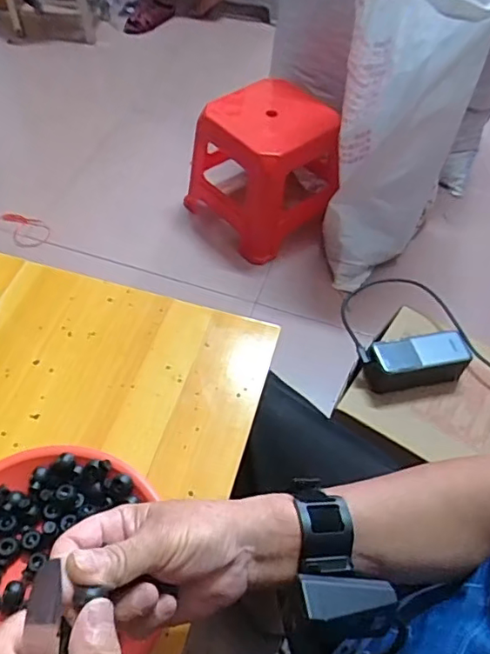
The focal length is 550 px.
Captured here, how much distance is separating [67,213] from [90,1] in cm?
76.6

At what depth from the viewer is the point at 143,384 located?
0.538 meters

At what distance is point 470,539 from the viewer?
0.390m

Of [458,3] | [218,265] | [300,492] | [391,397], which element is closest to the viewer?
[300,492]

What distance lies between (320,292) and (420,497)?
0.841 m

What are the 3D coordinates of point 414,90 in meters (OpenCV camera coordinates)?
(0.317, -0.443, 1.068)

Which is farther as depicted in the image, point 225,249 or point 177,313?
point 225,249

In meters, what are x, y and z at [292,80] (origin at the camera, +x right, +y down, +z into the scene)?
(0.103, -0.537, 1.229)

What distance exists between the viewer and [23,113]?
4.835 ft

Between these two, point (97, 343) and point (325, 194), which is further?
point (325, 194)

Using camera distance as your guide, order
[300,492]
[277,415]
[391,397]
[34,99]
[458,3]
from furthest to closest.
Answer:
[34,99] → [458,3] → [391,397] → [277,415] → [300,492]

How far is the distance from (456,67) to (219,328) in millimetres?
794

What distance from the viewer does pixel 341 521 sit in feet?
1.234

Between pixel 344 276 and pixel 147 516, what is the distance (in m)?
0.956

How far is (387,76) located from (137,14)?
1048 mm

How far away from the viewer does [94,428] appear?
50.7 centimetres

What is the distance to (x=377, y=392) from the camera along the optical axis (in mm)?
757

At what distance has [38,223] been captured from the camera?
1.306 m

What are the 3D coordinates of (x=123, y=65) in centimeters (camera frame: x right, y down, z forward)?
(-35.9, -76.5, 163.1)

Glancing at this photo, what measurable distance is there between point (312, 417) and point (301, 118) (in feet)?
2.656

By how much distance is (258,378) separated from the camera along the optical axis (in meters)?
0.549

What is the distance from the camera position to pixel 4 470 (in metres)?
0.451

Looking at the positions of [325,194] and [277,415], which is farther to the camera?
[325,194]
